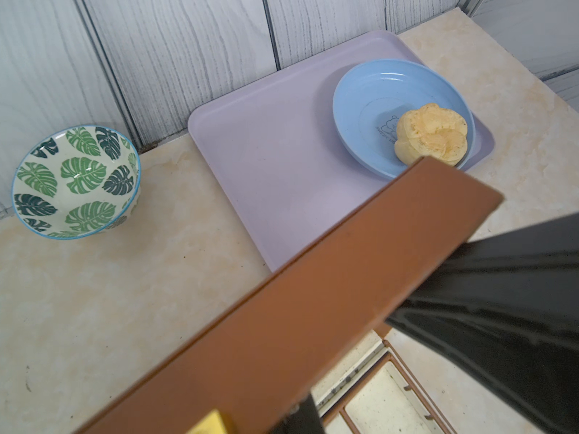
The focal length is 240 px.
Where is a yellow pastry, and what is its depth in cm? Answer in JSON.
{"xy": [432, 128], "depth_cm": 31.7}
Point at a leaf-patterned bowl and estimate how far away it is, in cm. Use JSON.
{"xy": [75, 187], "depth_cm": 28.4}
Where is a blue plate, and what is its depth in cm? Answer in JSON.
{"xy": [384, 88], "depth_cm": 37.6}
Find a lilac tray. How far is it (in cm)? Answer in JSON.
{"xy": [294, 183], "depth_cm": 31.9}
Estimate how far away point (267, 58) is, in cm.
34.8
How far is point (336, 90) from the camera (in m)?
0.349
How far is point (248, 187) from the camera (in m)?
0.313
